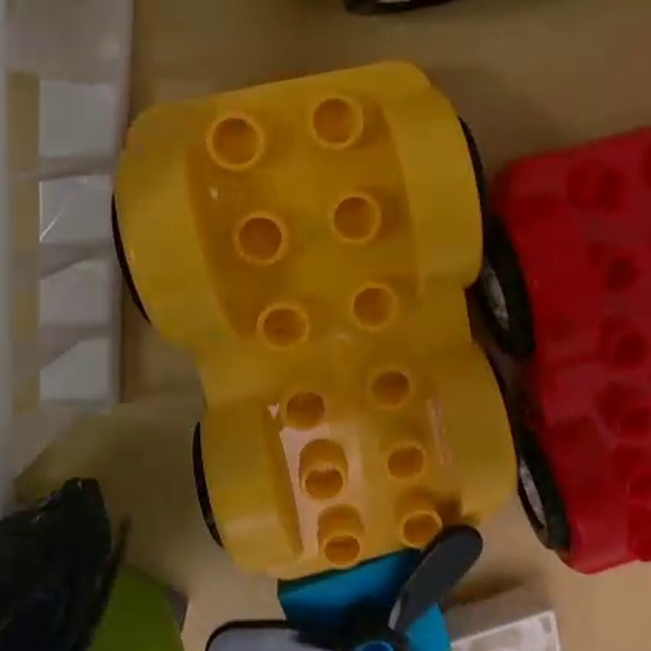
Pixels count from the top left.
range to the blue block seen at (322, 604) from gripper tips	5 cm.
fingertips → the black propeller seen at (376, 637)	4 cm.
